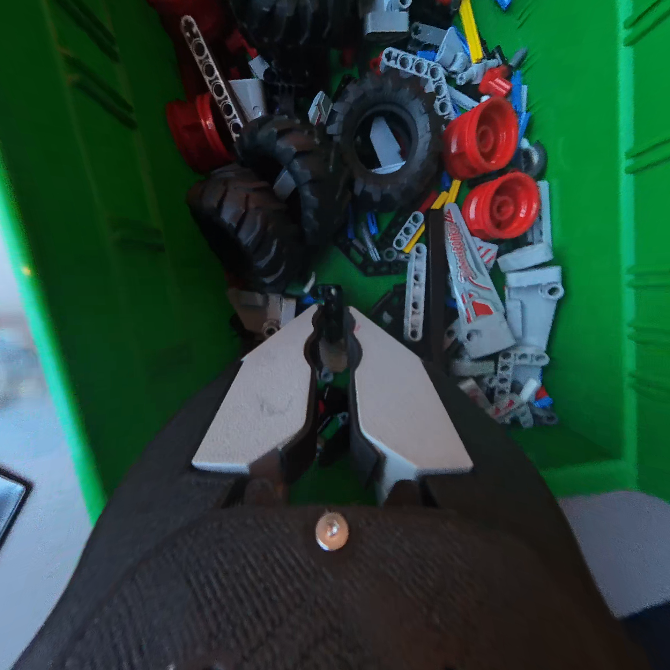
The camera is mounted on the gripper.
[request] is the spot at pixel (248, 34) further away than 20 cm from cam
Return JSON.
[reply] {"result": false}
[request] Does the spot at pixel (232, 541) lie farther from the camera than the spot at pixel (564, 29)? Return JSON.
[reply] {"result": false}
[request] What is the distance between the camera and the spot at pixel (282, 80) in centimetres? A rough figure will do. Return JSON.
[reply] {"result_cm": 14}
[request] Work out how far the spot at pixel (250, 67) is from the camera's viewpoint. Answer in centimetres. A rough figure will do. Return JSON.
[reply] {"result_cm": 15}
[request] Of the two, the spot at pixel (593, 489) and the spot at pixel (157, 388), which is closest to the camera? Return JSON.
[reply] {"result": "spot at pixel (157, 388)"}
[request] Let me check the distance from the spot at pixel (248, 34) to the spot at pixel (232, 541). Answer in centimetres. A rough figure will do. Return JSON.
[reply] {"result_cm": 19}
